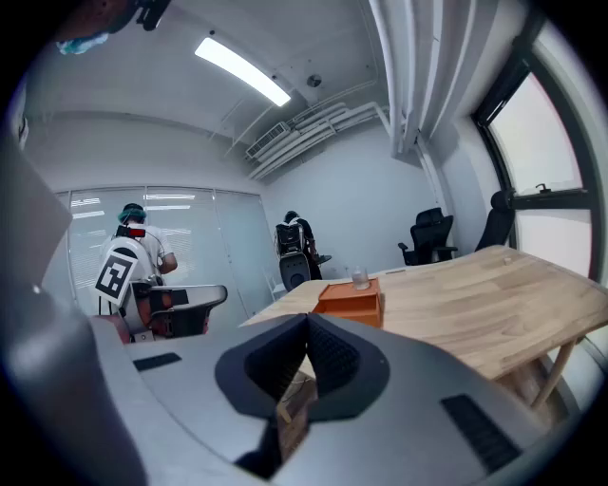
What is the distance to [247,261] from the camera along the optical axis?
8.215 feet

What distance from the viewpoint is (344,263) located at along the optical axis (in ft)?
8.581

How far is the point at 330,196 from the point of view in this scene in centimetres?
257.7

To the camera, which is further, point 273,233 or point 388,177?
point 273,233

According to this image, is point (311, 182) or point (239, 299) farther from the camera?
point (311, 182)

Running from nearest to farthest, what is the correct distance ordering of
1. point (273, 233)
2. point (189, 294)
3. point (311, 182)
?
point (189, 294)
point (311, 182)
point (273, 233)

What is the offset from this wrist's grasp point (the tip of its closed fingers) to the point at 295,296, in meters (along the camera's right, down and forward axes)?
(-0.058, 0.296, 0.774)

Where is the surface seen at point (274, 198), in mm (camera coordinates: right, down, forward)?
(-742, -1005, 3199)

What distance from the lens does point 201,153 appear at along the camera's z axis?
2054 mm

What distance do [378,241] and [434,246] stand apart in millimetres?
995

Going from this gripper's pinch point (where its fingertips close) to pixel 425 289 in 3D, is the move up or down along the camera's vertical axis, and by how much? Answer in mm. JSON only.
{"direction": "down", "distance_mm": 142}

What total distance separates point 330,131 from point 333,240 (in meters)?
1.951

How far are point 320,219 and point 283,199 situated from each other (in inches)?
39.24

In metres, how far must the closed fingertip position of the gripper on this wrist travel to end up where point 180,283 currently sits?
2.300

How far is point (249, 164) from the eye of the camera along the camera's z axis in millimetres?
2951

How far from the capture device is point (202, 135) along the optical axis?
6.779 ft

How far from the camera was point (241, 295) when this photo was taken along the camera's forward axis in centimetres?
224.4

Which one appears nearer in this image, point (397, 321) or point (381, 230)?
point (397, 321)

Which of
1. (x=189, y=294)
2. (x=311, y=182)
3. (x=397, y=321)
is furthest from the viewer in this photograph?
(x=311, y=182)

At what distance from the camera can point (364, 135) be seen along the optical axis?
2.088 metres

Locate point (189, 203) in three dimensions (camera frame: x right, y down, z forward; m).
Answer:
(-1.837, -0.609, 1.854)

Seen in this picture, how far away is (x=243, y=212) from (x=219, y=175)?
33.70 inches

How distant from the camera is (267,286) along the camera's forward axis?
8.915 feet

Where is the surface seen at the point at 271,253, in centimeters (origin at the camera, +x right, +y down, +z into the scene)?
(-74.7, 25.3, 301.1)

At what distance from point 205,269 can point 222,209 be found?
108.7cm

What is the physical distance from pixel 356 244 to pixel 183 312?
254.5 centimetres

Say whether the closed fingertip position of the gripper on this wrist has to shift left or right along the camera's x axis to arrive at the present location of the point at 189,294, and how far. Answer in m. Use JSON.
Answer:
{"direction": "left", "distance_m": 0.144}
